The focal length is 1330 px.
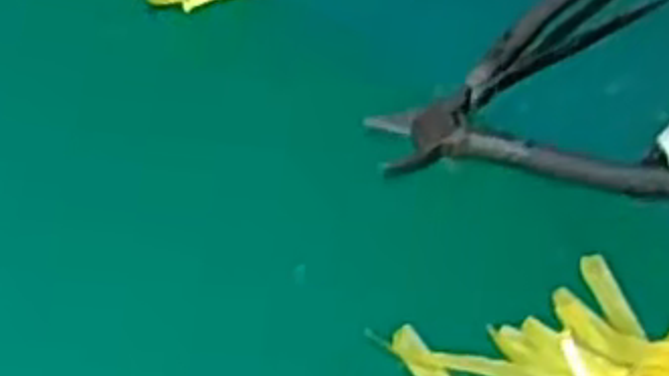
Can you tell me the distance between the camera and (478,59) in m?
0.568

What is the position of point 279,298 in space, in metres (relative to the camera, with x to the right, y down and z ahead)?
(-0.021, 0.042, 0.515)

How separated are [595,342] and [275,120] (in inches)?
6.57

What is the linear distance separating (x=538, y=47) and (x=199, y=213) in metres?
0.163

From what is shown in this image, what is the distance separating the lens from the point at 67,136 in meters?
0.570

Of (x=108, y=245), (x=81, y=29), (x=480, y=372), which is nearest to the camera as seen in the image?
(x=480, y=372)

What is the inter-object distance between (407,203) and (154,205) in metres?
0.102

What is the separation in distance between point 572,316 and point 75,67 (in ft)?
0.803

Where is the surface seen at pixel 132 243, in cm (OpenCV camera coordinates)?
(-7.9, 2.2, 53.6)

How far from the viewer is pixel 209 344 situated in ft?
1.662

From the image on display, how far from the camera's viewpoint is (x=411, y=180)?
1.767ft

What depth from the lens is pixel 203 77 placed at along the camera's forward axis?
58.4cm

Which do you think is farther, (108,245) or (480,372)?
(108,245)

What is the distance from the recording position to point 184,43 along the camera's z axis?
0.598 meters

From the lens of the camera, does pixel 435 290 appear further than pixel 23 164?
No

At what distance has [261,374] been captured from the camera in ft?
1.629

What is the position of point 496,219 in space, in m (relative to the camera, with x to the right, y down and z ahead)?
(0.064, 0.012, 0.523)

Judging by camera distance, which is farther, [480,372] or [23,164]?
[23,164]

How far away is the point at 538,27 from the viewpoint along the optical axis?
0.579m

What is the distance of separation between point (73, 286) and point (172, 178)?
6.0 cm

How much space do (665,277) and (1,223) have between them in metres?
0.263

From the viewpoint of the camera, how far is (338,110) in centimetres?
56.3

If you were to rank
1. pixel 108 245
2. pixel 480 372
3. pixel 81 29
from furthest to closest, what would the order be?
pixel 81 29 > pixel 108 245 > pixel 480 372
